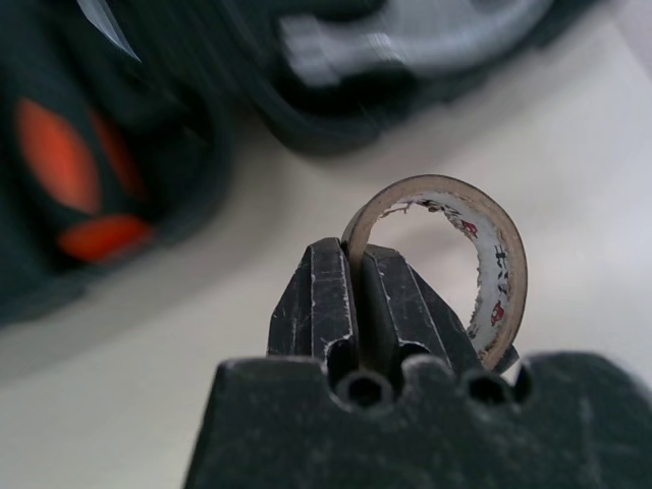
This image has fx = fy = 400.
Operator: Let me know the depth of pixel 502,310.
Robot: around 10.1 centimeters
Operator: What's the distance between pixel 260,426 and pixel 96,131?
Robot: around 12.2 centimeters
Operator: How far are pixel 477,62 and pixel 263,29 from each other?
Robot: around 8.1 centimeters
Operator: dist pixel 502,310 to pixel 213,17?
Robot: around 13.9 centimeters
